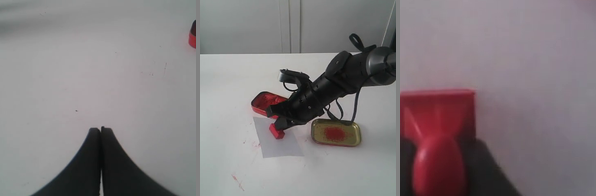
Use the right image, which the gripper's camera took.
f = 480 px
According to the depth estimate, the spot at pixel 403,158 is 10.5 centimeters from the camera.
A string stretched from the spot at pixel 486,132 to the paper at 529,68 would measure 2.7 centimeters.
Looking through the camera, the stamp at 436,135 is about 10.3 centimeters away.
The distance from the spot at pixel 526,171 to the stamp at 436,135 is 7.3 centimeters.
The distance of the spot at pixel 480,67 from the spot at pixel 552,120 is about 3.1 centimeters.
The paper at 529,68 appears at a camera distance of 16.8 centimeters.
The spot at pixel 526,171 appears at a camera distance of 17.0 centimeters.
